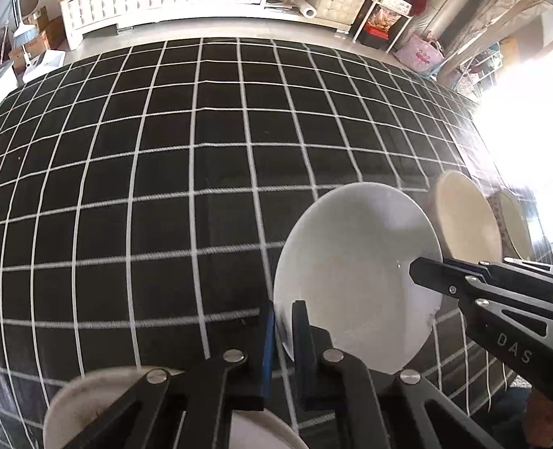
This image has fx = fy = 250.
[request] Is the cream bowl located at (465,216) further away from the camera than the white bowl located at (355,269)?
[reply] yep
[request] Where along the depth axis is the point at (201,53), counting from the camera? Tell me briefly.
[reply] Close to 258 millimeters.
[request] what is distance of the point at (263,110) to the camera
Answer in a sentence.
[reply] It's about 238 millimeters away.
